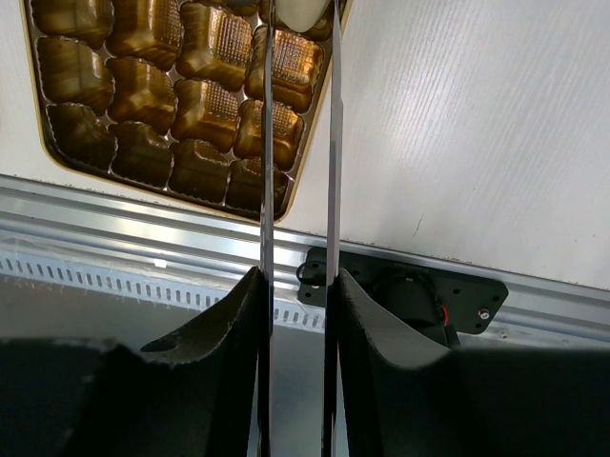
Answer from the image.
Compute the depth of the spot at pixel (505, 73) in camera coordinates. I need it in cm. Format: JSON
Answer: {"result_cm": 25.9}
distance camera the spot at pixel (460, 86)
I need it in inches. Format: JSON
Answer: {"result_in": 10.5}
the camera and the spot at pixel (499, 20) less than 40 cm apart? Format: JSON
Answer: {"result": true}
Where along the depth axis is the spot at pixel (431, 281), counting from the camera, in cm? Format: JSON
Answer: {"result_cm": 35.3}
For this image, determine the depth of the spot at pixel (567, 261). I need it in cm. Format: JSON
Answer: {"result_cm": 34.2}
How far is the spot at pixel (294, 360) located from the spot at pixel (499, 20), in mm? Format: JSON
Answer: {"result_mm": 387}
